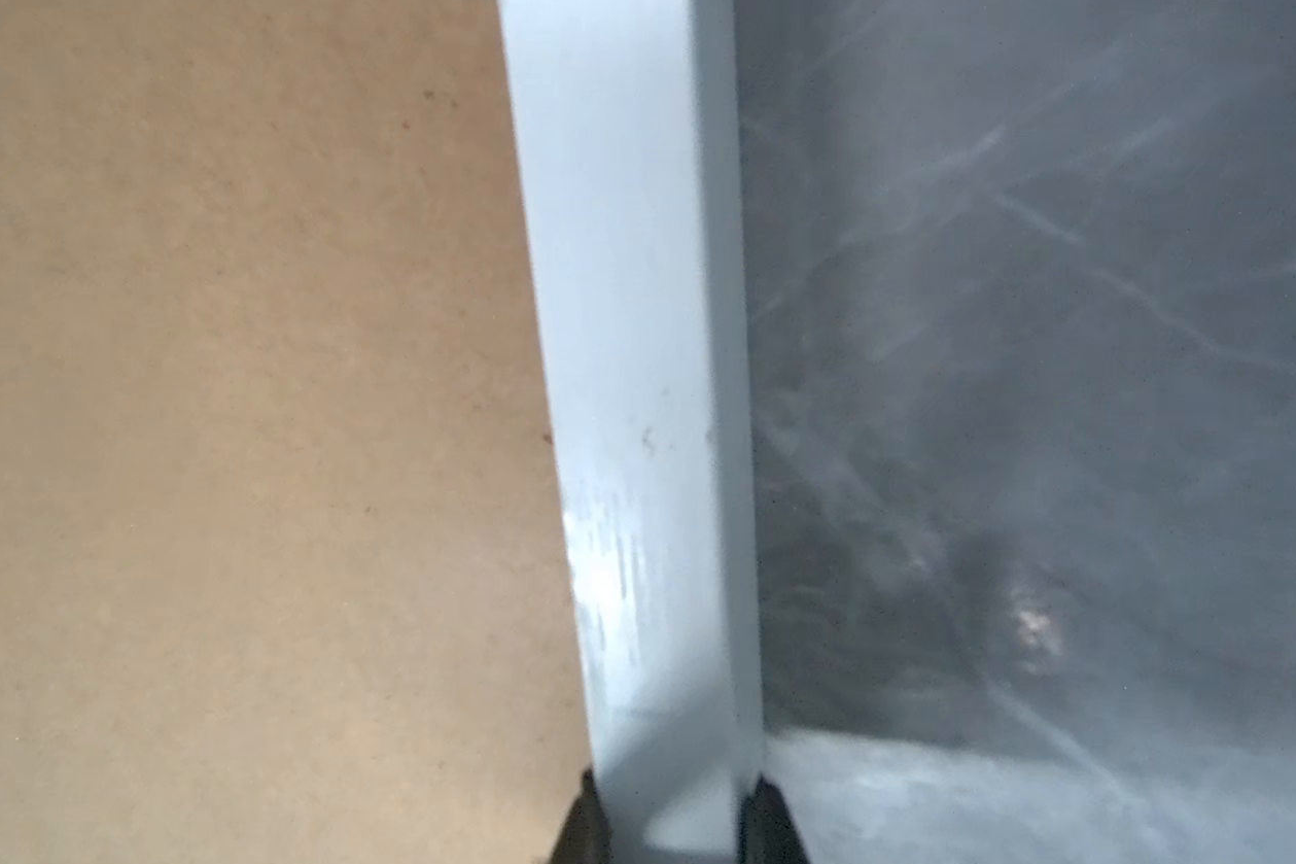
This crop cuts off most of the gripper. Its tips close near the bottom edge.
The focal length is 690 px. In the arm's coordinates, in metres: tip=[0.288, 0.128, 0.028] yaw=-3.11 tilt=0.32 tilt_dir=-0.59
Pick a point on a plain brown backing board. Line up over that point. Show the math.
Plain brown backing board: at (113, 719)
Where the gripper would land: (688, 748)
Gap right in the picture ≈ -0.110 m
Gap up in the picture ≈ -0.011 m (measured parallel to the ground, though from here the point appears above the landing spot)
Picture right, in the arm's axes = (cos(yaw), sin(yaw)) = (cos(-3.11), sin(-3.11)) = (-1.000, -0.032)
Picture up, in the arm's axes = (-sin(yaw), cos(yaw)) = (0.032, -1.000)
Move = gap right × picture right + gap up × picture up = -0.110 × (-1.000, -0.032) + (-0.011) × (0.032, -1.000) = (0.110, 0.015) m
New position = tip + move = (0.288, 0.128) + (0.110, 0.015) = (0.398, 0.143) m
Distance to move = √(0.110² + 0.015²) = 0.111 m
Already lined up (within 0.02 m)? 0.111 ≥ 0.02, so no
